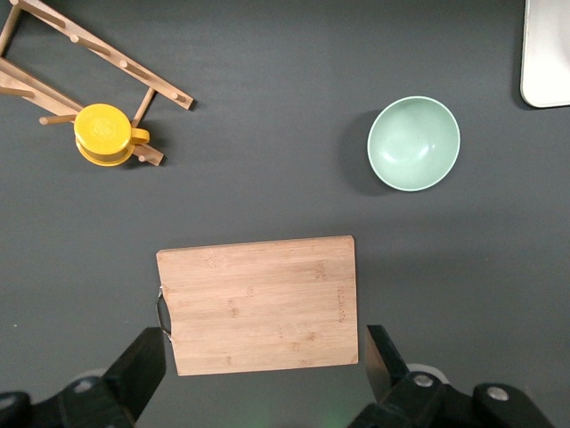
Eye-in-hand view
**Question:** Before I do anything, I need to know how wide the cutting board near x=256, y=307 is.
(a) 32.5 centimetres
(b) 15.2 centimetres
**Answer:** (a)

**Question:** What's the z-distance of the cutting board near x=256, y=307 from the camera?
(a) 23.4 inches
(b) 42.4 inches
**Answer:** (a)

